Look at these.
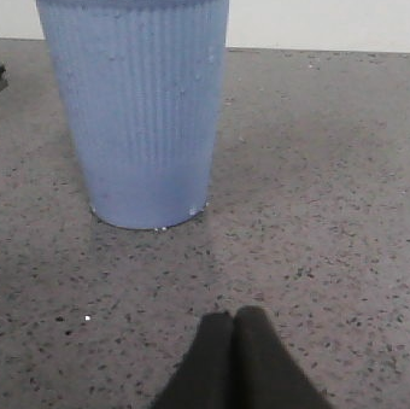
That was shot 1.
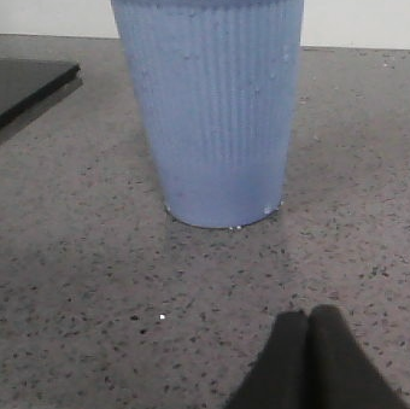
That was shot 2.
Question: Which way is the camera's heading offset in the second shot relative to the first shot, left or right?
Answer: left

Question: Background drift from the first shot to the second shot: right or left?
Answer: right

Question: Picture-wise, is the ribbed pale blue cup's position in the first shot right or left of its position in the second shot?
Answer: left

